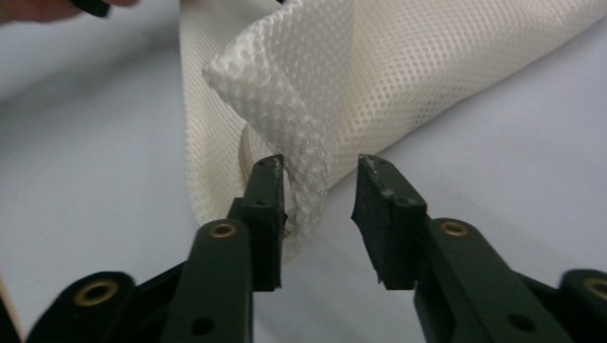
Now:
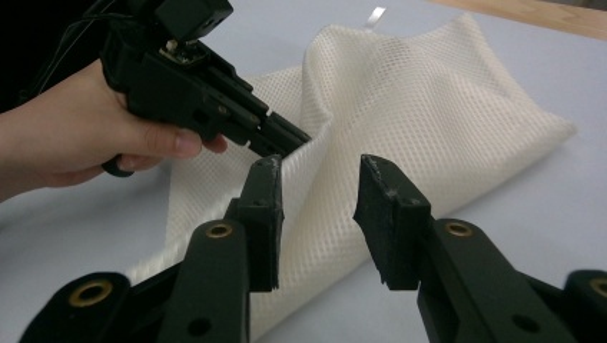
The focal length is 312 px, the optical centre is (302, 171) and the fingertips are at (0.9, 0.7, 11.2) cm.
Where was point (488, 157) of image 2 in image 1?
[551, 10]
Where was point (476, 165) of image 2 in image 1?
[537, 19]
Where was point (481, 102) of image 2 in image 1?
out of view
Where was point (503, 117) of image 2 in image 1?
out of view
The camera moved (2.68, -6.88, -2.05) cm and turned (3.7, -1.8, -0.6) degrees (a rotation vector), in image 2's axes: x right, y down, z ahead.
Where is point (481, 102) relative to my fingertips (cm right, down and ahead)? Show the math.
Match in image 1: out of view, so can't triangulate
Estimated depth: about 24.0 cm
Right of the camera: about 13.9 cm
Down from the camera: about -5.4 cm
Offset = (right, down, depth) - fingertips = (13.9, -5.4, 24.0) - (0.9, 0.7, 11.2) = (13.0, -6.1, 12.8) cm
Between the fingers? no
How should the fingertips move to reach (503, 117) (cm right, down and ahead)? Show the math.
Match in image 1: out of view, so can't triangulate
Estimated depth: about 22.9 cm
Right of the camera = (x - centre x) * depth / focal length = (503 - 302) * 22.9 / 312 = 14.8 cm
Down from the camera = (y - centre y) * depth / focal length = (117 - 171) * 22.9 / 312 = -4.0 cm
Offset = (right, down, depth) - fingertips = (14.8, -4.0, 22.9) - (0.9, 0.7, 11.2) = (13.9, -4.7, 11.7) cm
Between the fingers? no
